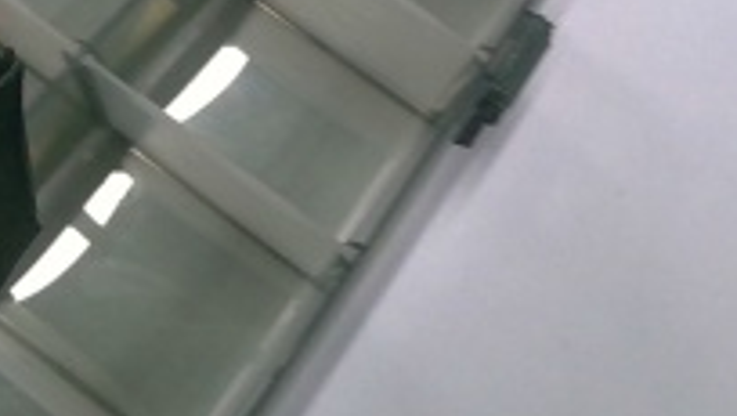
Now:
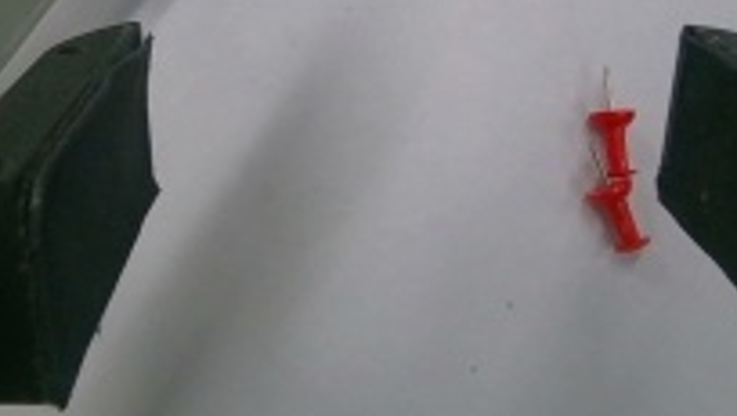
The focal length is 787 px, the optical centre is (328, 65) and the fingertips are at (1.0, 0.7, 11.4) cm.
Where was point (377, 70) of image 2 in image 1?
[642, 246]
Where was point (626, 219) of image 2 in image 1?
out of view
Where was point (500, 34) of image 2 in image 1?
out of view
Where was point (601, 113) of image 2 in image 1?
out of view
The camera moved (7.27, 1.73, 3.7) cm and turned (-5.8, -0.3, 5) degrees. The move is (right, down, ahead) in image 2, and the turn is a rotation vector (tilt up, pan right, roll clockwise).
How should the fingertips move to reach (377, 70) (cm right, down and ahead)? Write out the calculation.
Same point in image 1: (642, 246)
Lens distortion: small
With the camera's turn undone = (642, 246) rotated by (5.8, 0.3, -5) degrees = (653, 137)
Parallax in x = 653 - 377 = 276 px
Pixels from centre = 653 - 328 = 325 px
Depth = (focal length * move right - pixels from centre * move ahead) / parallax = (787 * 7.27 - 325 * 3.7) / 276 = (5721.49 - 1202.5) / 276 = 4518.99 / 276 = 16.4 cm
Right of the camera = (x - centre x) * depth / focal length = (377 - 328) * 16.4 / 787 = 1.0 cm
Down from the camera = (y - centre y) * depth / focal length = (70 - 65) * 16.4 / 787 = 0.1 cm
Offset = (right, down, depth) - fingertips = (1.0, 0.1, 16.4) - (1.0, 0.7, 11.4) = (0.0, -0.6, 5.0) cm
Would closing now pinch that exact spot? no
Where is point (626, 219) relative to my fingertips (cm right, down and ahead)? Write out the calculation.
Same point in image 1: out of view, so can't triangulate
Estimated depth ≈ 15.4 cm
Right of the camera = (x - centre x) * depth / focal length = (626 - 328) * 15.4 / 787 = 5.8 cm
Down from the camera = (y - centre y) * depth / focal length = (219 - 65) * 15.4 / 787 = 3.0 cm
Offset = (right, down, depth) - fingertips = (5.8, 3.0, 15.4) - (1.0, 0.7, 11.4) = (4.8, 2.3, 4.0) cm
Would closing now pinch that exact spot? no
